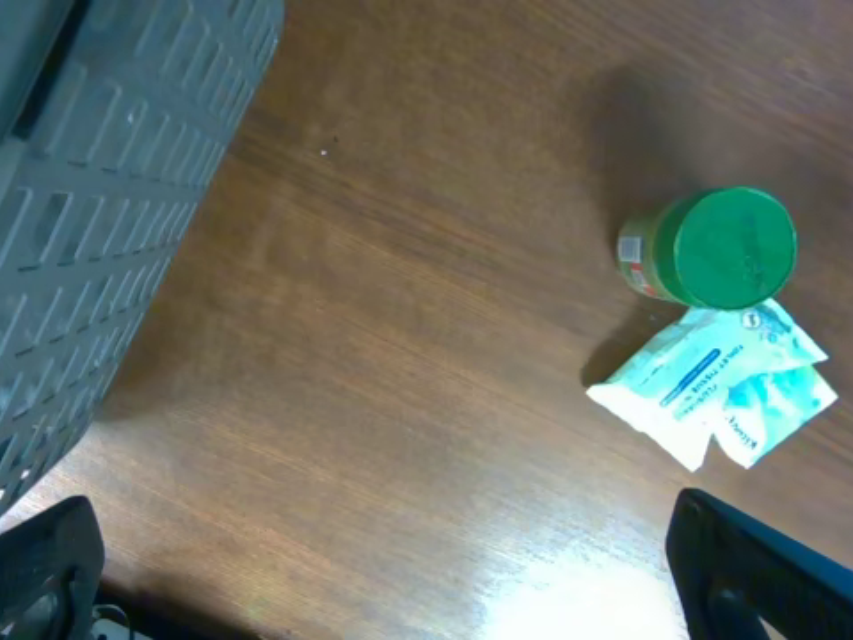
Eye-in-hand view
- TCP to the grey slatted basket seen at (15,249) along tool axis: 3.6 in
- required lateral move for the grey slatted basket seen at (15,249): left
